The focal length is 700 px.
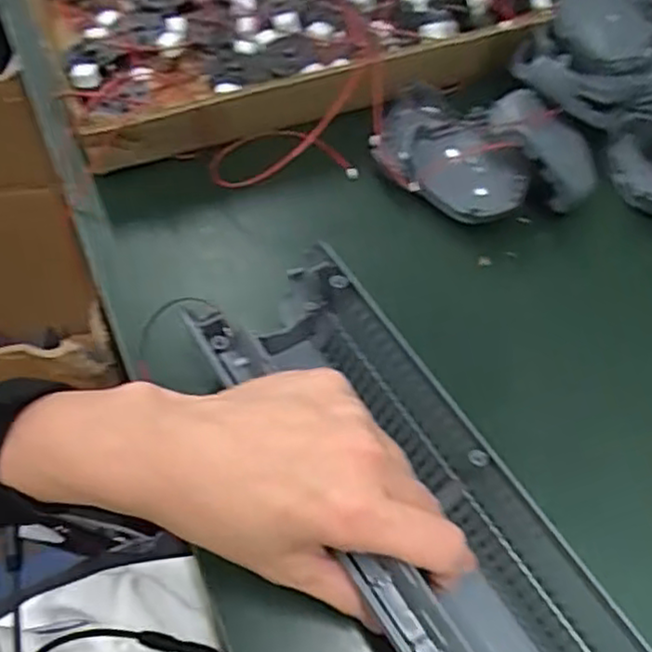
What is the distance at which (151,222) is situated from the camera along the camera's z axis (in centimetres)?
47.3

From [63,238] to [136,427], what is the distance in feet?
2.485

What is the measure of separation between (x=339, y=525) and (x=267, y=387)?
69 mm

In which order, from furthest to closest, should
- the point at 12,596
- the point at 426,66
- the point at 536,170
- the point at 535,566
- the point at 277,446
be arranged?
the point at 12,596 > the point at 426,66 > the point at 536,170 > the point at 535,566 > the point at 277,446

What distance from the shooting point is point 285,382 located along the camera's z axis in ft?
0.980

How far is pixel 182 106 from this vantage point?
46.2 centimetres

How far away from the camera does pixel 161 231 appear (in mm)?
470

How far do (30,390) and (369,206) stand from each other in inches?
9.80

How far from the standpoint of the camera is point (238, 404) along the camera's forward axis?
0.291 m

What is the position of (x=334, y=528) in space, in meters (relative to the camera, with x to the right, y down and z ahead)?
(0.003, 0.078, 0.262)

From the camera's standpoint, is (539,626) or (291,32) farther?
(291,32)

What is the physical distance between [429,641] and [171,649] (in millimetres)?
273

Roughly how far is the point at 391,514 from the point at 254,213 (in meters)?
0.265

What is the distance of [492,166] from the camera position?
44.8 centimetres

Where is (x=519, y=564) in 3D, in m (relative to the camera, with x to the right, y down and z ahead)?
(0.091, 0.112, 0.313)

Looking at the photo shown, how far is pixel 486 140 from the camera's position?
462 mm

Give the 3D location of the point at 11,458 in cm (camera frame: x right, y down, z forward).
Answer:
(-12.5, 5.4, 28.9)

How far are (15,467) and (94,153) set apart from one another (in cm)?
24.5

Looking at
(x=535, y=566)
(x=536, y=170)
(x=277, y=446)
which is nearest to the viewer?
(x=277, y=446)

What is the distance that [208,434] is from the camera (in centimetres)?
28.1

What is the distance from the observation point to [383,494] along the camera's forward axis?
27.0 centimetres

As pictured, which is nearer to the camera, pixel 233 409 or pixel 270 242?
pixel 233 409
